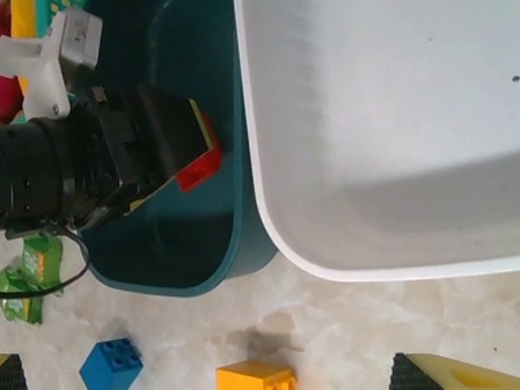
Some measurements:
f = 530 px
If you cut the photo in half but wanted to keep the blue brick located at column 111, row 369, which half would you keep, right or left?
left
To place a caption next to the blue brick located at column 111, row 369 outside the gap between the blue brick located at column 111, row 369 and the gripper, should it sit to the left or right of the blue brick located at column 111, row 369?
left
